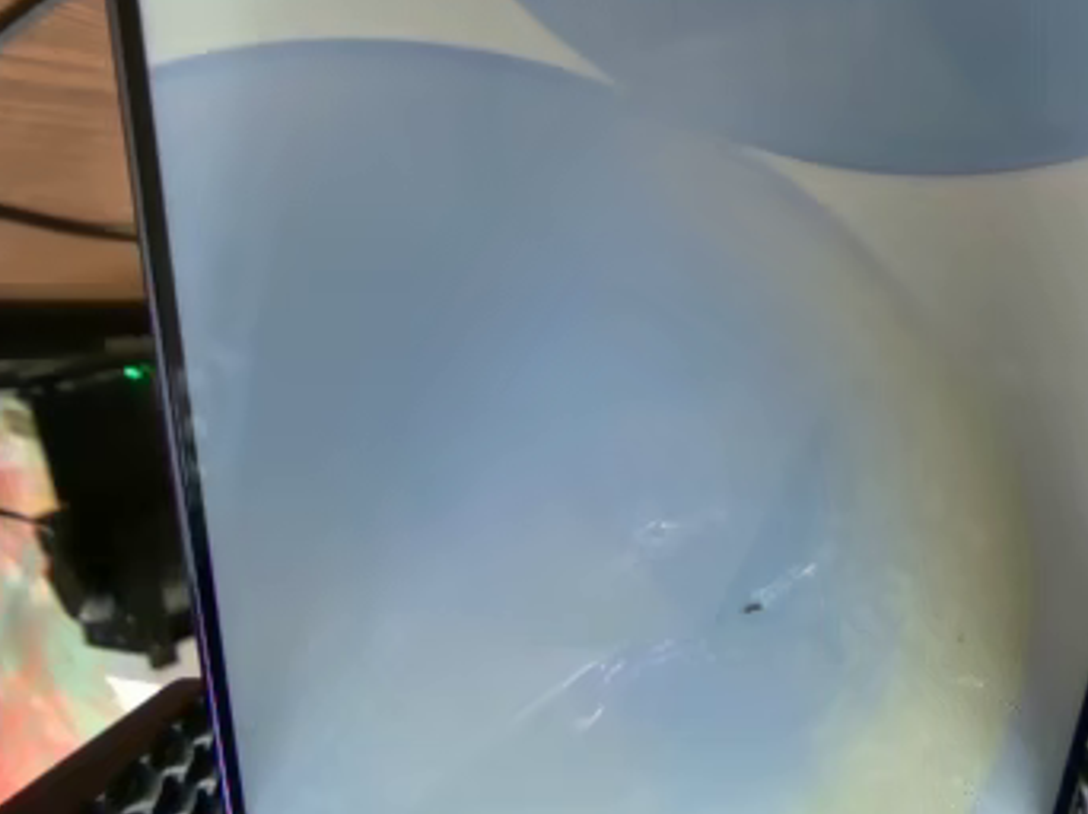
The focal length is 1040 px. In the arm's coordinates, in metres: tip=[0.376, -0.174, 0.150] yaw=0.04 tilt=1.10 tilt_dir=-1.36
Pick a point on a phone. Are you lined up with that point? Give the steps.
Phone: pixel (695, 122)
Where the gripper would land if lowered straight down: (606, 739)
Offset right in the image: about 0.020 m
Offset up in the image: about 0.028 m
Image right, in the arm's axes = (cos(yaw), sin(yaw)) = (cos(0.04), sin(0.04)) = (0.999, 0.040)
Image up, in the arm's axes = (-sin(yaw), cos(yaw)) = (-0.040, 0.999)
Move = offset right * image right + offset up * image up = 0.020 * (0.999, 0.040) + 0.028 * (-0.040, 0.999) = (0.019, 0.029) m
Goal = tip + move = (0.376, -0.174) + (0.019, 0.029) = (0.395, -0.145) m
Distance to move = sqrt(0.019^2 + 0.029^2) = 0.035 m
Lined up (within 0.02 m)? 0.035 >= 0.02, so no
